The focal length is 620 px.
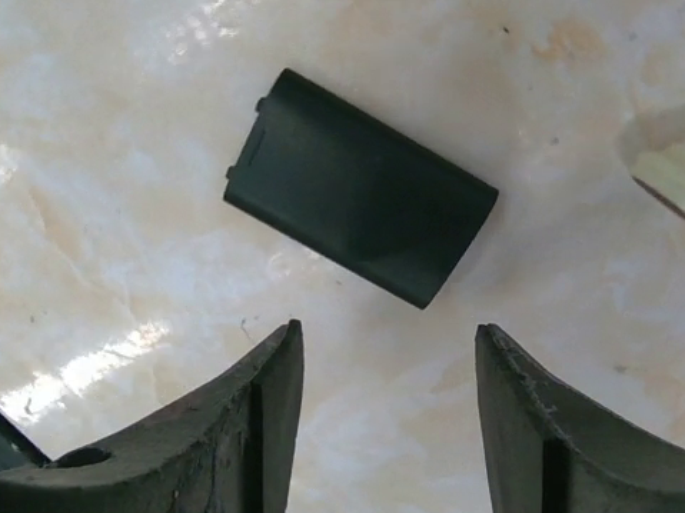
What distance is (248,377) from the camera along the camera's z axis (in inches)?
4.27

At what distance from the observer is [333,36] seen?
0.148 metres

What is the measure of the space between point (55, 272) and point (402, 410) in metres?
0.112

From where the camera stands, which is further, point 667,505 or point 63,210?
point 63,210

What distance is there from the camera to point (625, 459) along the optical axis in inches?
2.80

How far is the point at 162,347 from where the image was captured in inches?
7.71

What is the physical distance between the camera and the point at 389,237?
0.161m

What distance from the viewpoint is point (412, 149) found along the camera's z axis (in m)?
0.152

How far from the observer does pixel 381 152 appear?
0.497ft

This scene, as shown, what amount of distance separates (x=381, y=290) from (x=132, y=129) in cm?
7.9

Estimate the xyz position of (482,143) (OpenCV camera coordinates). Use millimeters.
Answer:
(36, -29, 155)

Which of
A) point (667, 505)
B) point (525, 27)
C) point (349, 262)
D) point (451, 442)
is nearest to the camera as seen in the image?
point (667, 505)

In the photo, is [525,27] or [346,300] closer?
[525,27]

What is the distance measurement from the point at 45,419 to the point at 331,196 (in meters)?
0.131

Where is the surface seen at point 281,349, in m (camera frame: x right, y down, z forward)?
(-0.012, 0.018, 0.125)

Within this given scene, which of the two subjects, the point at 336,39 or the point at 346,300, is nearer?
the point at 336,39

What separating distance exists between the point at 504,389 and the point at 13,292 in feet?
0.502

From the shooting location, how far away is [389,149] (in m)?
0.151

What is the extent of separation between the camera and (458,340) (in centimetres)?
18.2

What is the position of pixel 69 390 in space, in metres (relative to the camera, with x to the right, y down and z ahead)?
(-0.087, 0.043, 0.208)

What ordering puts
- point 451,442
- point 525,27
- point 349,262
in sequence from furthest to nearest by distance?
1. point 451,442
2. point 349,262
3. point 525,27

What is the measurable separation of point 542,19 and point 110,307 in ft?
0.474

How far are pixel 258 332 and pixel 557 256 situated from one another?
3.55 inches
